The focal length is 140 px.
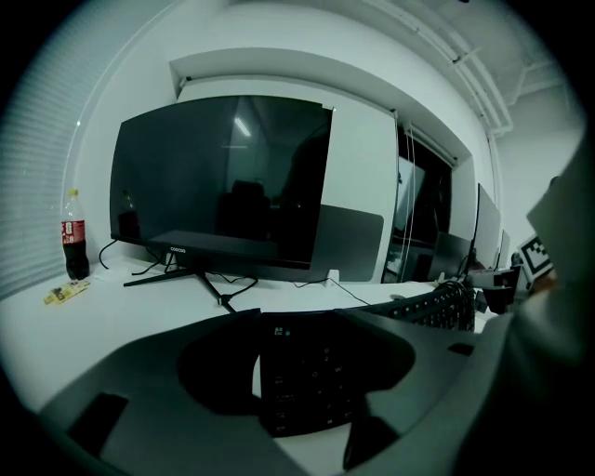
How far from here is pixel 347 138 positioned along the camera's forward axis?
1.897 ft

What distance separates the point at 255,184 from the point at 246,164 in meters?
0.04

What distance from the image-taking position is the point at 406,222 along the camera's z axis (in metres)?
0.83

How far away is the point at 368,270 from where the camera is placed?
456 mm

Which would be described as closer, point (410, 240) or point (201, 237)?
point (201, 237)

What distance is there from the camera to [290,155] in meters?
0.25

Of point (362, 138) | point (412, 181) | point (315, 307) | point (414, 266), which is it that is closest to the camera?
point (315, 307)

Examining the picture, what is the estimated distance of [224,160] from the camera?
0.791ft

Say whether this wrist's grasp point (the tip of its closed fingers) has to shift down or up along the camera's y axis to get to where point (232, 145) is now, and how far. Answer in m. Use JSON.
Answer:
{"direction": "up", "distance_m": 0.241}

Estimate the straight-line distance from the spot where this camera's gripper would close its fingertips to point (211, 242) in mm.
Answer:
258

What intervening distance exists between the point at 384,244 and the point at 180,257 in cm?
90.1

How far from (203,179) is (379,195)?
0.74m

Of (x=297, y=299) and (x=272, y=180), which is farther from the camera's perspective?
(x=297, y=299)

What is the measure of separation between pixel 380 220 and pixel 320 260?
0.802 feet

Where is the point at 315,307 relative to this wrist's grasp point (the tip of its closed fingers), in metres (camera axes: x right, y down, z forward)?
(0.037, 0.112, 0.212)

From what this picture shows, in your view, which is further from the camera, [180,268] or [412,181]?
[412,181]

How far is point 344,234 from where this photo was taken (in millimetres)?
420

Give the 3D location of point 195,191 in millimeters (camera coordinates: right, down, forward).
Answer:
(-212, -102, 249)

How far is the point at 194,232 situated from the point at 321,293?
36.4 centimetres

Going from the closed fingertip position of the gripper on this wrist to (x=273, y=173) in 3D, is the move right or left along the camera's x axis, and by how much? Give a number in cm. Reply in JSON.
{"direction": "left", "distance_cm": 5.3}

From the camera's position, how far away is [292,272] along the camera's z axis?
1.409 ft

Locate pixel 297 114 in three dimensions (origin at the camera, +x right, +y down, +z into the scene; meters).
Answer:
(0.002, -0.255, 0.231)

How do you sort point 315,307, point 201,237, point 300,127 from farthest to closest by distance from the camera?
point 315,307, point 201,237, point 300,127

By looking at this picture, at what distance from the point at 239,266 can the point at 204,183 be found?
0.26 meters

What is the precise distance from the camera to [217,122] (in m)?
0.22

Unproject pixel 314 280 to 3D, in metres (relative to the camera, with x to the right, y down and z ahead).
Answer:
(0.057, 0.131, 0.441)

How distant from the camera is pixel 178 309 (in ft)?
0.73
